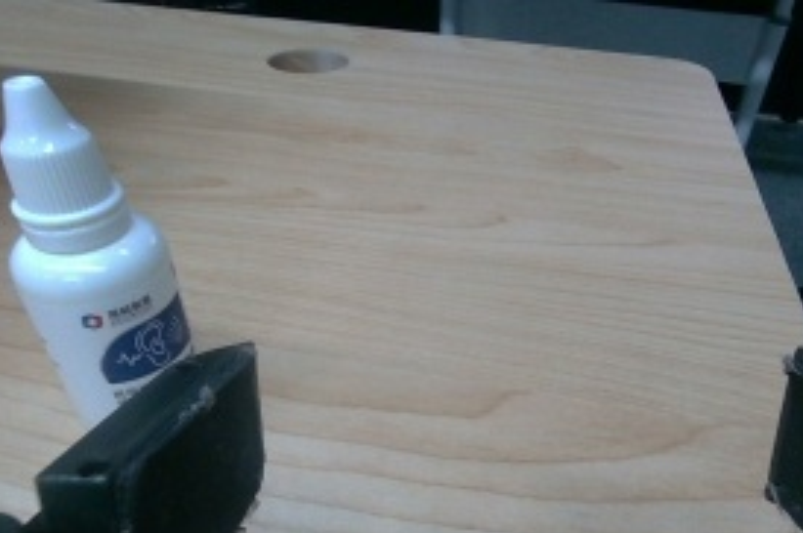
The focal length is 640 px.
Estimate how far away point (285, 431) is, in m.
0.163
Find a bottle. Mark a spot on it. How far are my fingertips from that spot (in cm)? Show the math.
Where the fingertips would meet: pixel (503, 388), depth: about 11.2 cm
Bottle: pixel (95, 288), depth: about 12.8 cm
Ahead = object depth - fingertip depth = 12.8 - 11.2 = 1.6 cm
Right of the fingertips: about -8.1 cm
Down from the fingertips: about -1.9 cm
Distance = sqrt(ahead^2 + right^2 + down^2) = sqrt(1.6^2 + (-8.1)^2 + (-1.9)^2) = 8.5 cm
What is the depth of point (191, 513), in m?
0.074
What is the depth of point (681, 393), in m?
0.184
